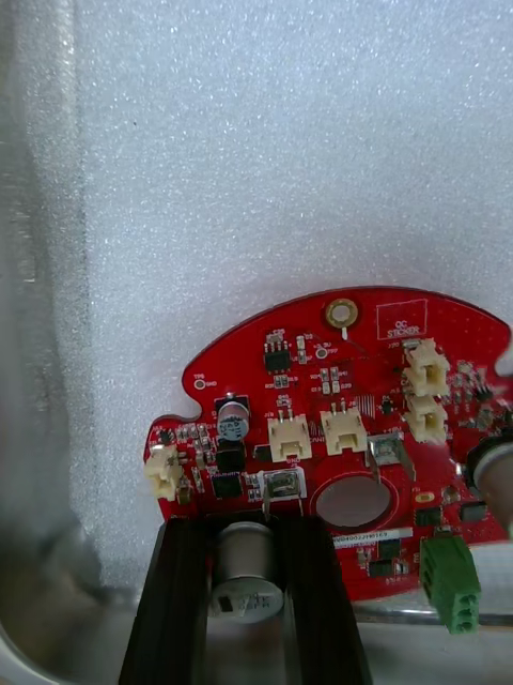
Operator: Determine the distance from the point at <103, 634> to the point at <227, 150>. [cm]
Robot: approximately 13.4 centimetres
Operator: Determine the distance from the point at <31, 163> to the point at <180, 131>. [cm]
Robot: approximately 3.1 centimetres
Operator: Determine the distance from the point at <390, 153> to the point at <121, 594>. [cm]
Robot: approximately 14.3 centimetres
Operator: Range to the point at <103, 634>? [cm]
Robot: approximately 12.0 centimetres
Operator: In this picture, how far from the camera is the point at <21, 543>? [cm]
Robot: approximately 10.8 centimetres
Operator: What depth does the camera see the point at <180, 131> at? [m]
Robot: approximately 0.084 metres
